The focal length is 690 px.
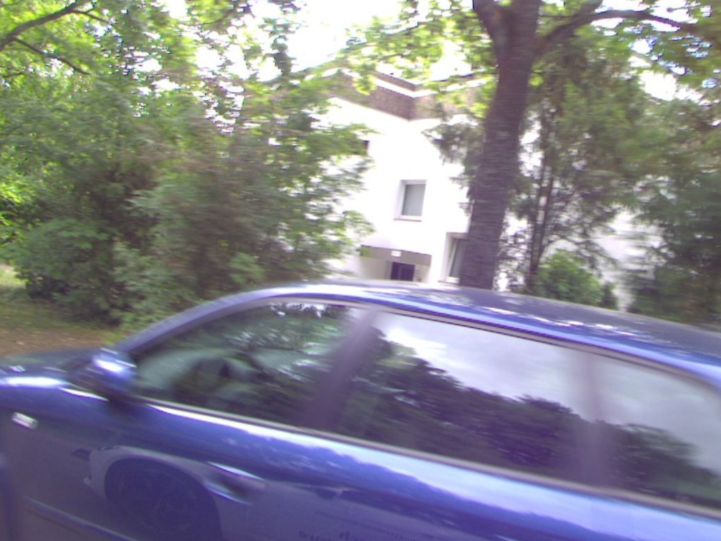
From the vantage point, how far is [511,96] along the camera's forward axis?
19.4ft

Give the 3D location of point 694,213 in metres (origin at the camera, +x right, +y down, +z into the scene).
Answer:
(2.03, -0.33, 3.98)

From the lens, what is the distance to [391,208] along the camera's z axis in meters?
21.1

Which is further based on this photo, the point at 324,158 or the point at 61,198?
the point at 61,198

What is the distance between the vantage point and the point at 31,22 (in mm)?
11617

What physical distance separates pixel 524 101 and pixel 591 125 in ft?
15.5

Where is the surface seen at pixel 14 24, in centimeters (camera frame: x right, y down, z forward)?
(-631, -435, 1344)

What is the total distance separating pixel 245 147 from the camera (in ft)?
19.3

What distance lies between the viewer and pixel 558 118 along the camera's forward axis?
11.9 metres

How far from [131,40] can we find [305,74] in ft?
7.76

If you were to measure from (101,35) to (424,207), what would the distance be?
1166cm

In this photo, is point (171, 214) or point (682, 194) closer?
point (682, 194)

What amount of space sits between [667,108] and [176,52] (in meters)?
6.42

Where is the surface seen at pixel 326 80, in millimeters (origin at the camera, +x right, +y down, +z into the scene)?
(-381, -2179, 8274)

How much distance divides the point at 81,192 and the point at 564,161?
6782 millimetres

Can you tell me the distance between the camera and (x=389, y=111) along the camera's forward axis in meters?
20.9

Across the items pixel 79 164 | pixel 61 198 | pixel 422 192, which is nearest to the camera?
pixel 79 164

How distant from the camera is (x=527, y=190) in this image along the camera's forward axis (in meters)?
11.4

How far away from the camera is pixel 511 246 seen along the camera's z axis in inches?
437

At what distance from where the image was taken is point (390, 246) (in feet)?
69.6

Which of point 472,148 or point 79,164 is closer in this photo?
point 79,164

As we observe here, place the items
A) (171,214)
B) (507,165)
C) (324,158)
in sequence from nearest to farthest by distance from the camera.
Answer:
(507,165), (171,214), (324,158)

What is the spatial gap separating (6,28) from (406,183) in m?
11.3
